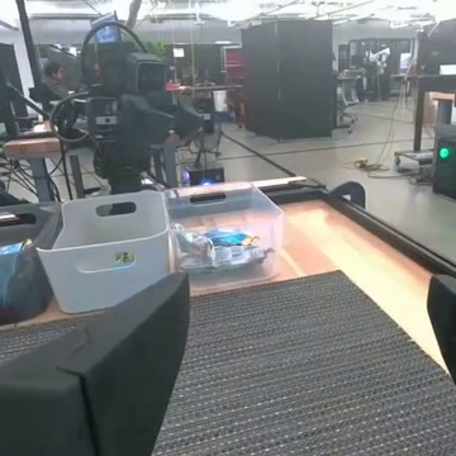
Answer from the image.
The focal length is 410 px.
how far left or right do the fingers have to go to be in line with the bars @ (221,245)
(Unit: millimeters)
left: 81 millimeters

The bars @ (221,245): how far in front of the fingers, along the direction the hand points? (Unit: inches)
14.7 inches

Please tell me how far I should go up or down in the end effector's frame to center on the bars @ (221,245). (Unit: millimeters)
down: 144 millimeters

